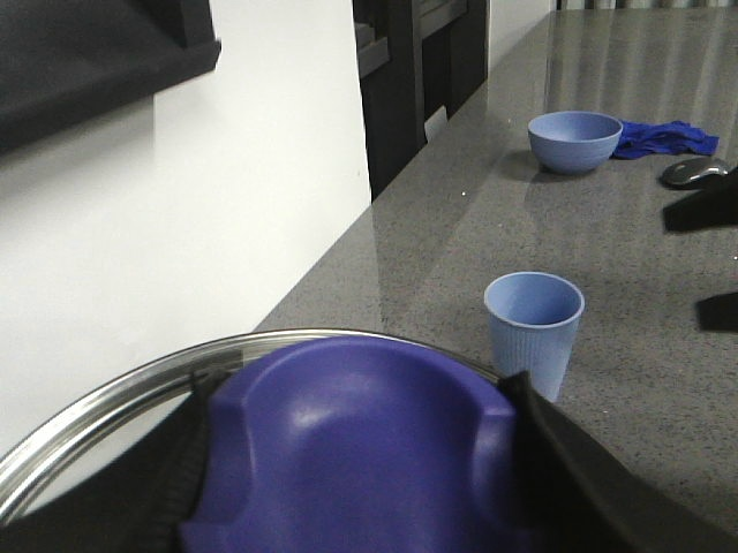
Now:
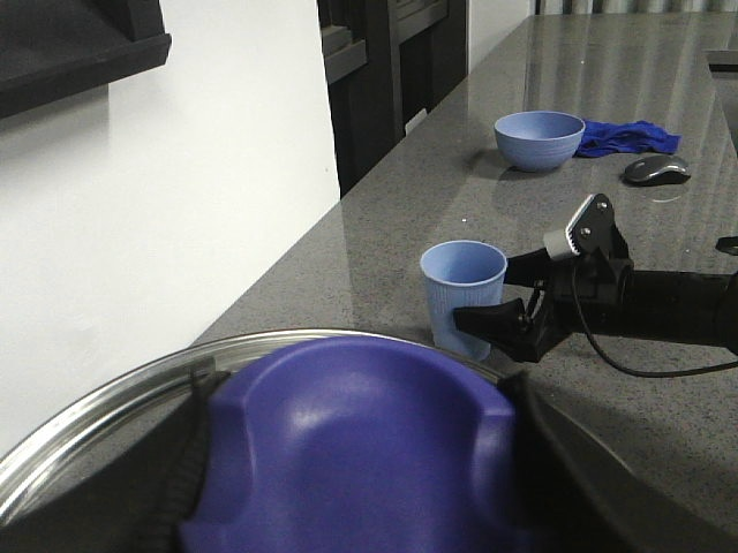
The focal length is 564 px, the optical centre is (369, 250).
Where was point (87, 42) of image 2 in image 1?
[139, 53]
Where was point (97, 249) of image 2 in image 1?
[142, 261]
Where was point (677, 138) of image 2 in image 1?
[715, 139]
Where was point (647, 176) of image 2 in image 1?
[688, 179]
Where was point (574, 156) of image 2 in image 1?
[611, 157]
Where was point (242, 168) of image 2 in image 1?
[279, 175]
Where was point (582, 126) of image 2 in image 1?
[620, 127]
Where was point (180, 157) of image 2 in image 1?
[221, 165]
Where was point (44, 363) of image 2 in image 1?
[91, 378]
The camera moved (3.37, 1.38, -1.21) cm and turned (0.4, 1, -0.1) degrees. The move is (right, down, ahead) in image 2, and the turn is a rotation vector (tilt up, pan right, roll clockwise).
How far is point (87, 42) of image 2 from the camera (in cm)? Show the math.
Match in image 1: (139, 53)
Lens distortion: small
Corrected for the turn = (139, 53) rotated by (-0.4, -1, 0.1) degrees = (128, 56)
Disparity in x = 128 - 87 = 41 px
Pixels from centre = 128 - 369 = -241 px
Depth = (focal length * move right - pixels from centre * move ahead) / disparity = (564 * 3.37 - (-241) * (-1.21)) / 41 = (1900.68 - 291.61) / 41 = 1609.07 / 41 = 39.2 cm
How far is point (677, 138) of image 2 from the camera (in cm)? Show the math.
Match in image 1: (715, 139)
Lens distortion: small
Corrected for the turn = (715, 139) rotated by (-0.4, -1, 0.1) degrees = (701, 145)
Disparity in x = 701 - 677 = 24 px
Pixels from centre = 701 - 369 = 332 px
Depth = (focal length * move right - pixels from centre * move ahead) / disparity = (564 * 3.37 - 332 * (-1.21)) / 24 = (1900.68 - (-401.72)) / 24 = 2302.4 / 24 = 95.9 cm
